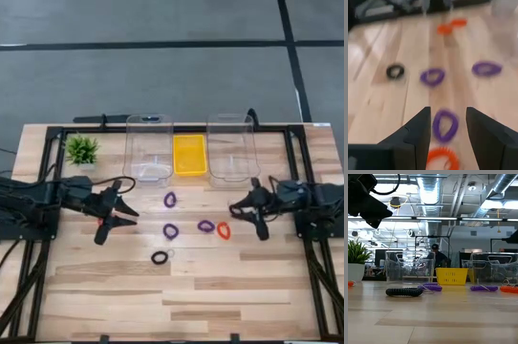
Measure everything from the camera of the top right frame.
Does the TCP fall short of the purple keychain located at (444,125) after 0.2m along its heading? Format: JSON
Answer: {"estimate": false}
